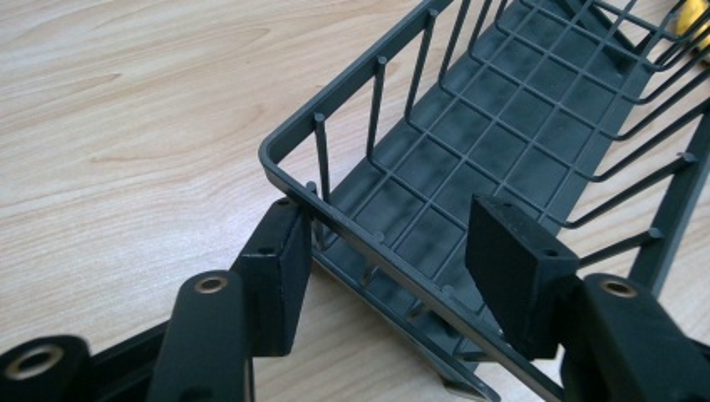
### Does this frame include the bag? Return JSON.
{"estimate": false}

